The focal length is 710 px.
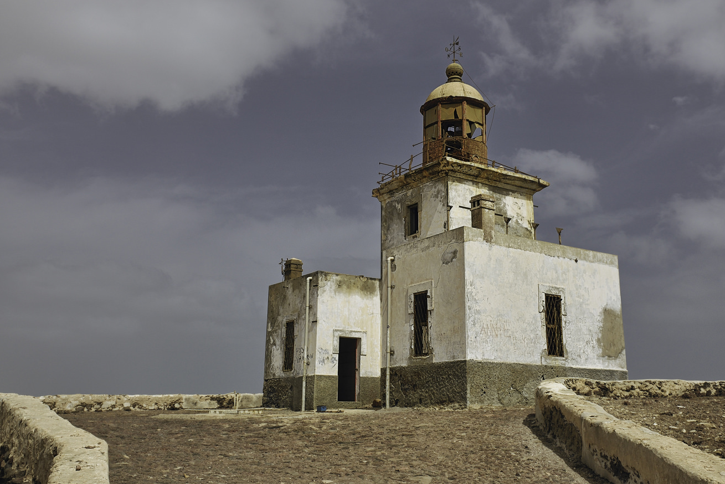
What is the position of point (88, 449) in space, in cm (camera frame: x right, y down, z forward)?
(-228, 174, 619)

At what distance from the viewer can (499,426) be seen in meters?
9.95

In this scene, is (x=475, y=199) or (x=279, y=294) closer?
(x=475, y=199)

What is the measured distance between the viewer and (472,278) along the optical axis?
54.4 feet

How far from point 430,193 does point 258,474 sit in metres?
14.9

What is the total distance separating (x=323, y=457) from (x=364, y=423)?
3.03 meters

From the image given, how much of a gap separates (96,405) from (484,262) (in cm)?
925

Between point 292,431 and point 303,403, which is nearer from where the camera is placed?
point 292,431

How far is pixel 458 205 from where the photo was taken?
818 inches

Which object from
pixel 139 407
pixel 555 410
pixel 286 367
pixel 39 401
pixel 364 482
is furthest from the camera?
pixel 286 367

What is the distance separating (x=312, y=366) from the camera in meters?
19.1

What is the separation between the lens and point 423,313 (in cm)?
1809

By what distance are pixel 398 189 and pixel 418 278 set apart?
5030mm

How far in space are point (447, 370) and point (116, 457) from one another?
1016 centimetres

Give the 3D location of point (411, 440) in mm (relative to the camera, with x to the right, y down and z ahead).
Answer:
(635, 2519, 9105)

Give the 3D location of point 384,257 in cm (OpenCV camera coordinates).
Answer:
(64, 42, 1968)

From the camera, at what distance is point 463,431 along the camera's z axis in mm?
9647

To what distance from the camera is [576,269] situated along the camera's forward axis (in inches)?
726

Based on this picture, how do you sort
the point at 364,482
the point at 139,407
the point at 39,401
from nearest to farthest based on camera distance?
the point at 364,482
the point at 39,401
the point at 139,407

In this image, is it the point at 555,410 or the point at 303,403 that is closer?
the point at 555,410

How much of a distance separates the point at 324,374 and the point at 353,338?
122cm

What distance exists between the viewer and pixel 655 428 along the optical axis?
7477 mm

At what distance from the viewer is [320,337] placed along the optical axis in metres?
19.1
